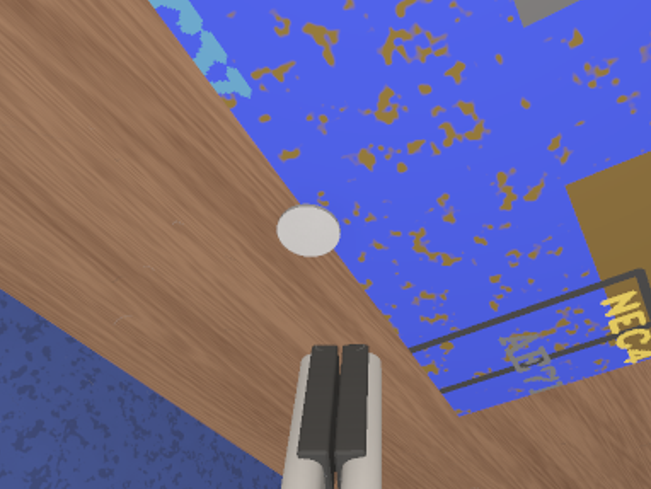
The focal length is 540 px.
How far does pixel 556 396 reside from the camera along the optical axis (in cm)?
23.8

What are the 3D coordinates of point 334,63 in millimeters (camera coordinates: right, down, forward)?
(3, -51, 152)

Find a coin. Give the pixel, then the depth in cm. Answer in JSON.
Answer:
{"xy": [309, 230], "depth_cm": 18.8}

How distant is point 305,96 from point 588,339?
15.1cm

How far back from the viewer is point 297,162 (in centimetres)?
17.4

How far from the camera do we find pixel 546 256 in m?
0.19

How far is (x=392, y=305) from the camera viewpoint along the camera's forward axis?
0.689 ft

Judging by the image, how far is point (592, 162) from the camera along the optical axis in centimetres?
16.3

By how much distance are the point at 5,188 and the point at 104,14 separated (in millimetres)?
74

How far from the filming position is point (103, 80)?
0.16 metres

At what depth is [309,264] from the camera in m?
0.20

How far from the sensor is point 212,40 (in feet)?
0.50

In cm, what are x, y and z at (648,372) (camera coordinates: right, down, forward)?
(14.1, 5.6, 22.4)
